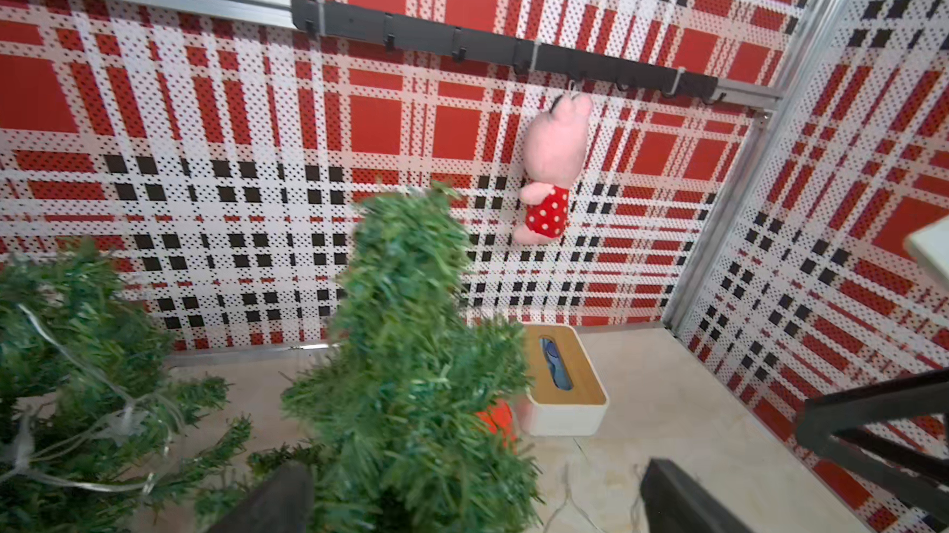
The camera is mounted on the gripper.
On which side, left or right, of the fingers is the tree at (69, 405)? Pretty sure it's left.
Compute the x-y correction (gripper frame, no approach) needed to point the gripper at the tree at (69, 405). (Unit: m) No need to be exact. Go 0.25 m left and 0.08 m down.
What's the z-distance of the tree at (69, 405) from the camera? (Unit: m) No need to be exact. Estimated at 0.23 m.
